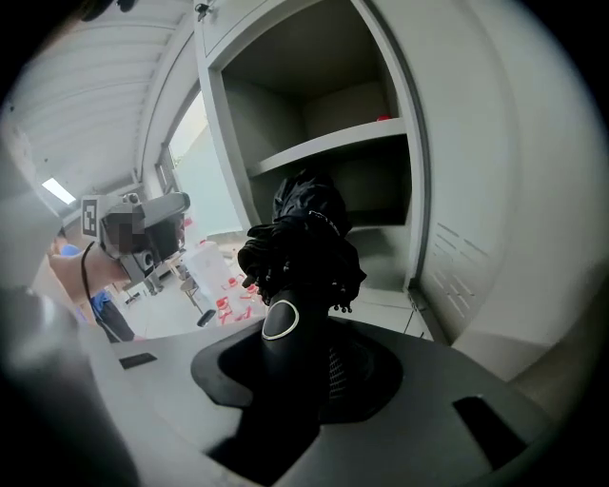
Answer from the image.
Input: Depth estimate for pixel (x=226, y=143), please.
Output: Pixel (x=226, y=143) sits about 198 millimetres away.
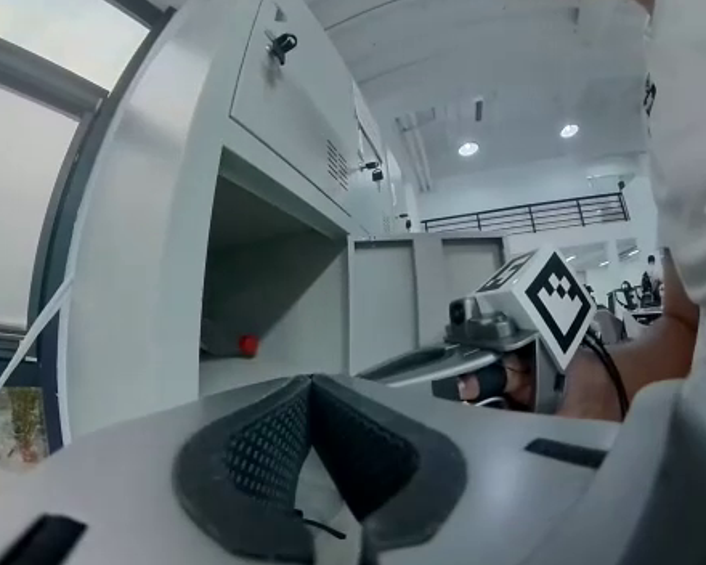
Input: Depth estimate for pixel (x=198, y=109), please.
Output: Pixel (x=198, y=109) sits about 129 millimetres away.
